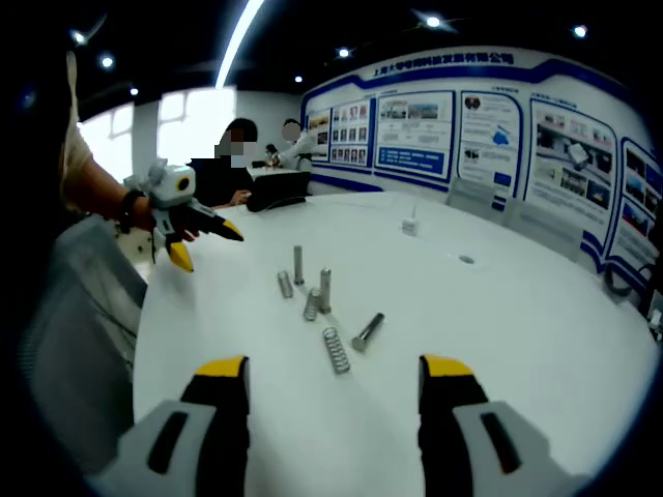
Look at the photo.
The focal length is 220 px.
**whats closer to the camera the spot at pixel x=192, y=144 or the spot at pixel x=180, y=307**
The spot at pixel x=180, y=307.

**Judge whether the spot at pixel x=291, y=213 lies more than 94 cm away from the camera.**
No.

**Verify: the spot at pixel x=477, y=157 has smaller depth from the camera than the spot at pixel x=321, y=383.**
No.

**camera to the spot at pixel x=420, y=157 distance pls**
223 cm.

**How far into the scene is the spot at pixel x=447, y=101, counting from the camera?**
167 cm.

